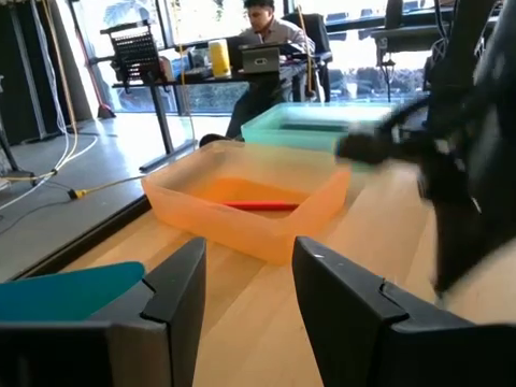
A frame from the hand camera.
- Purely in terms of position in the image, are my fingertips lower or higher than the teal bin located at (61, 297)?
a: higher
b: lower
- a
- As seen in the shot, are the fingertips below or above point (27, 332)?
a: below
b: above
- b
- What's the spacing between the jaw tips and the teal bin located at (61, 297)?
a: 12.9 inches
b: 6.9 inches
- a
